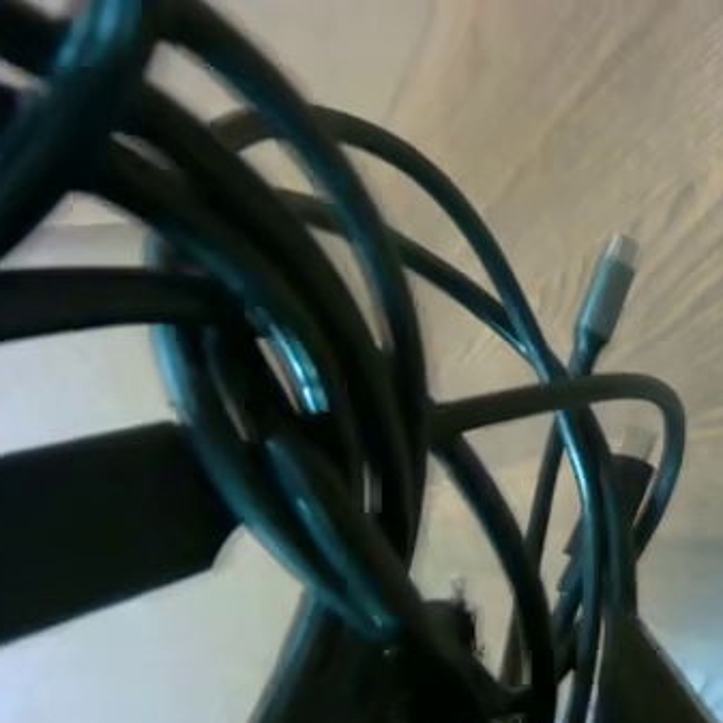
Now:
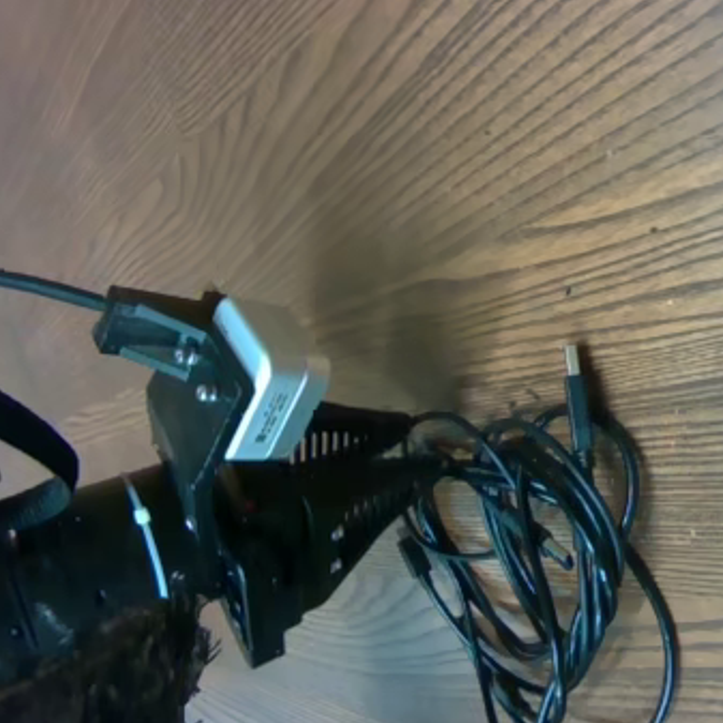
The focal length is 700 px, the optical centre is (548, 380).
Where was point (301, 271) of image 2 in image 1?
[675, 377]
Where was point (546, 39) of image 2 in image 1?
out of view
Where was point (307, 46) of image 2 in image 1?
[701, 180]
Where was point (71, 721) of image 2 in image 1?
on the gripper
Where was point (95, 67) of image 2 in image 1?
[492, 203]
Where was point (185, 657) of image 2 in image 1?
on the gripper
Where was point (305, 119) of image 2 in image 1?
[693, 243]
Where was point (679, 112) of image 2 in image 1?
out of view
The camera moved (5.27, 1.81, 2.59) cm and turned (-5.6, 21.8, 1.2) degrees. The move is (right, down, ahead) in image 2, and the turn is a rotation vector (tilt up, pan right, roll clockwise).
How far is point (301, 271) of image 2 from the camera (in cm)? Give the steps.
Same point in image 1: (675, 377)
Lens distortion: small
With the camera's turn undone = (675, 377) rotated by (5.6, -21.8, -1.2) degrees = (404, 307)
Disparity in x = 404 - 301 = 103 px
Pixels from centre = 404 - 548 = -144 px
Depth = (focal length * move right - pixels from centre * move ahead) / disparity = (700 * 5.27 - (-144) * 2.59) / 103 = (3689 - (-372.96)) / 103 = 4061.96 / 103 = 39.4 cm
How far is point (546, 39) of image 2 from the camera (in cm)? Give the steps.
Same point in image 1: out of view, so can't triangulate
Depth ≈ 24.6 cm
